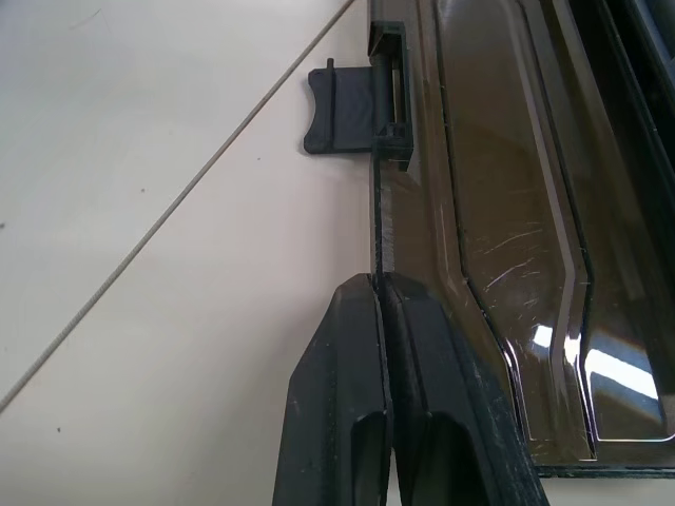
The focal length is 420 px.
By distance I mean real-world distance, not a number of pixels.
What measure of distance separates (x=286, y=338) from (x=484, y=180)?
0.068m

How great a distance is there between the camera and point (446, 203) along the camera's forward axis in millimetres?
110

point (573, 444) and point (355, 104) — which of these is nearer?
point (573, 444)

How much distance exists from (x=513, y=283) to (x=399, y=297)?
0.039m

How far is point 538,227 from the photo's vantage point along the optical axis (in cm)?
10.8

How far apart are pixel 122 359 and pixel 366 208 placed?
7.3 centimetres

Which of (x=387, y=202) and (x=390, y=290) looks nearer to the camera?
(x=390, y=290)

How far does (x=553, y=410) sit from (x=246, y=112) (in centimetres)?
11.8

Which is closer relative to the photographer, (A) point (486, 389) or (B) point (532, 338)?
(A) point (486, 389)

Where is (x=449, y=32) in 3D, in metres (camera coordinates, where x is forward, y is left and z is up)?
(0.138, -0.038, 0.075)

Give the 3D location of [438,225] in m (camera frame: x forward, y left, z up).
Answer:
(0.108, -0.026, 0.008)

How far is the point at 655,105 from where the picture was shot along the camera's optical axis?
0.114 metres

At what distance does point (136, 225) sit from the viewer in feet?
0.368

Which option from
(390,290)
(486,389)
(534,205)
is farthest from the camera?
(534,205)

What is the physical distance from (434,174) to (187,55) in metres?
0.095

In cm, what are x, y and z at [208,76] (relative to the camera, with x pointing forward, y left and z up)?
(13.8, 4.3, 6.0)

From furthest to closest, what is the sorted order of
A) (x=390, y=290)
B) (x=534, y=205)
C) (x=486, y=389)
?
(x=534, y=205), (x=390, y=290), (x=486, y=389)

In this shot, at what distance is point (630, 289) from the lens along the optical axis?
0.100 m

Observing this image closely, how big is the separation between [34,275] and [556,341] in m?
0.129

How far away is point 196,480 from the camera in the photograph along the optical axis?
8.5 cm

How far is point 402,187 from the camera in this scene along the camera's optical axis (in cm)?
11.2

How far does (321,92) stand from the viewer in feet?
0.427

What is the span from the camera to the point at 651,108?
11.5 cm
